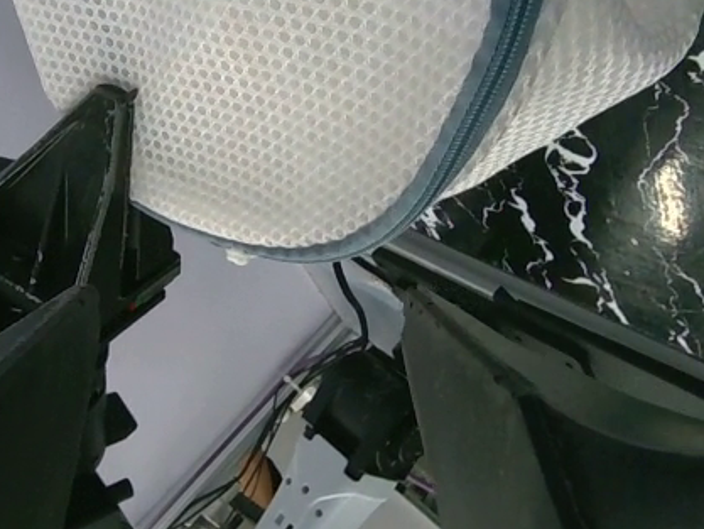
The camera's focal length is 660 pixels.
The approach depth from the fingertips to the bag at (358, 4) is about 2.2 in.
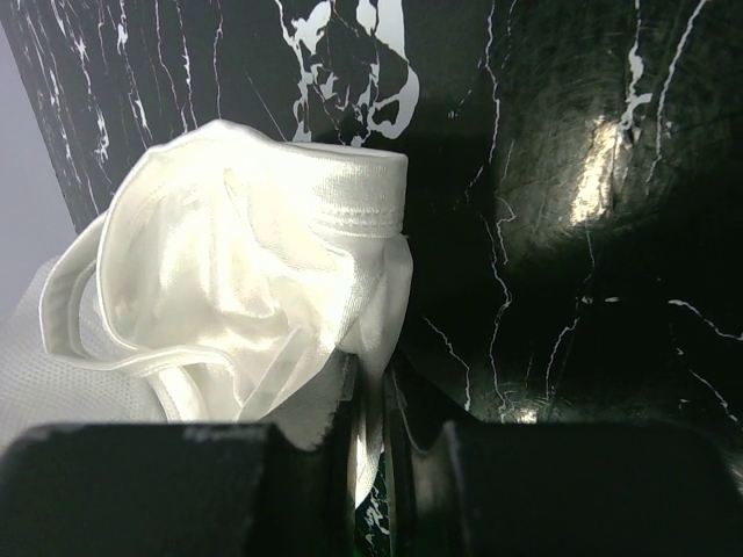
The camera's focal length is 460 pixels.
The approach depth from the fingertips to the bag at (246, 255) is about 1.0 in.
